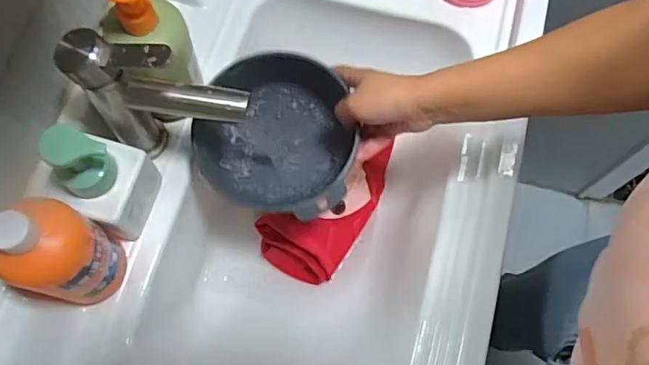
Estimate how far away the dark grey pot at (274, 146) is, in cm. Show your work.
Edge pixels: (190, 136), (358, 136)
Physical size ≈ 17.5 cm
Size in pixels = 358 − 190 = 168 px
Focal length ≈ 540 px
Distance = focal length × physical size / size in pixels = 540 × 17.5 / 168 = 56.2 cm
